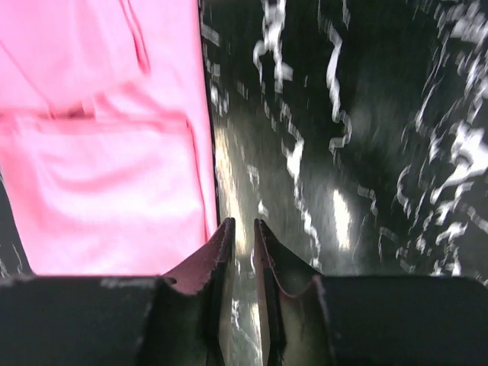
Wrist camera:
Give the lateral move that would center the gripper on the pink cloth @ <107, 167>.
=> It's 129 mm to the left.
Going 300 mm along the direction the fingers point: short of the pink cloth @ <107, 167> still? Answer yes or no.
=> no
